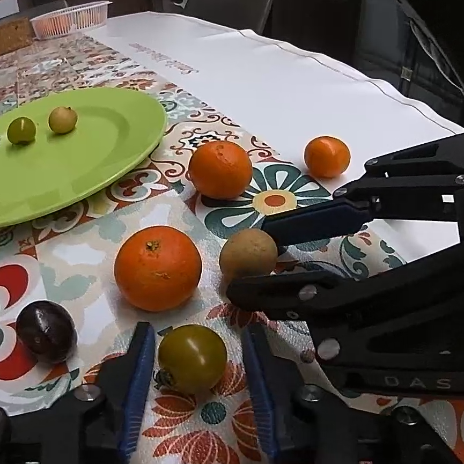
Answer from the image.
Prompt: On a mirror-reversed display of this view, which side of the large orange at [158, 264] would the small tan fruit at [250, 252] show up on, left or right?
Response: left

Prompt: If you guide a person sharing the camera's view toward the wooden box at [15, 34] by clock directions, with 12 straight ahead, is it closer to 9 o'clock or 3 o'clock?
Response: 9 o'clock

Prompt: To slide the wooden box at [15, 34] toward the centre of the photo, which side of it should I push, left or right?
Response: left

Prompt: Moving sideways at a steady speed, the large orange at [158, 264] would exit the picture slowest by heading which way, left or right?
Response: right

